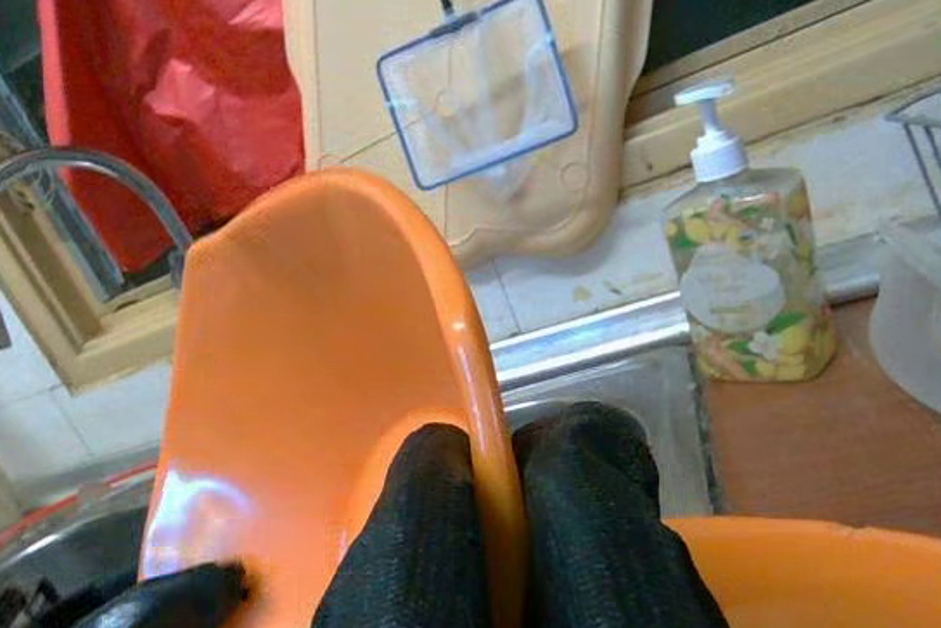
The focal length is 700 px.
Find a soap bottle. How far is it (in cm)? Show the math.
Pixel: (741, 229)
Edges: (710, 82), (769, 380)
Apparent size = sqrt((769 - 710)^2 + (380 - 82)^2) = 304 px
Physical size: about 18.0 cm
Depth = focal length * physical size / apparent size = 700 * 18.0 / 304 = 41.4 cm
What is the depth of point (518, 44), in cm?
48.2
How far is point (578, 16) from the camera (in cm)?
49.0
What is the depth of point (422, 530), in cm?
6.8
